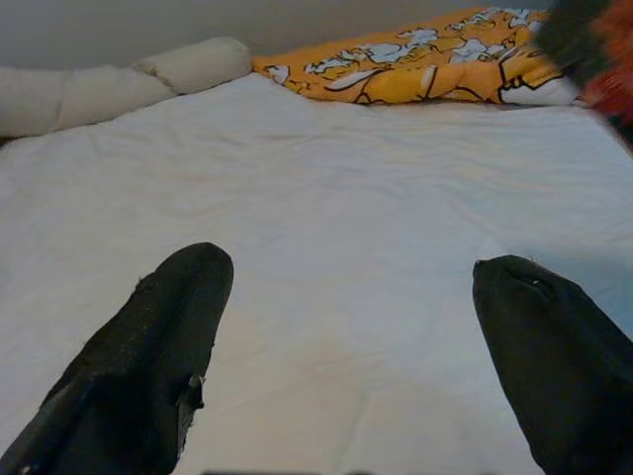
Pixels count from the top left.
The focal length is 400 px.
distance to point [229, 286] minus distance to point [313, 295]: -30.3cm
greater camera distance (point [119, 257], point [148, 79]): Point [148, 79]
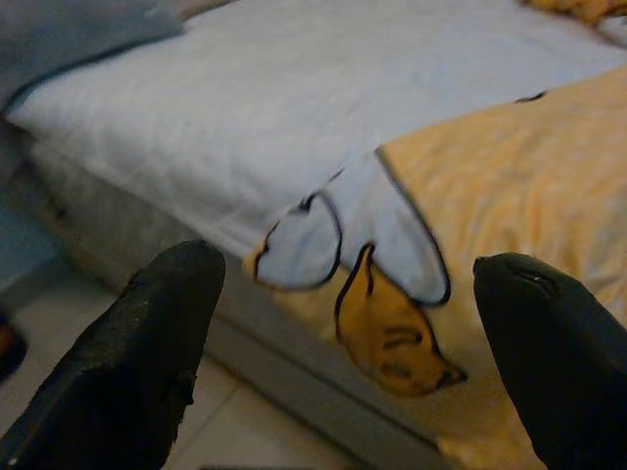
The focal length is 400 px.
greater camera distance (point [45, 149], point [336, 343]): Point [45, 149]
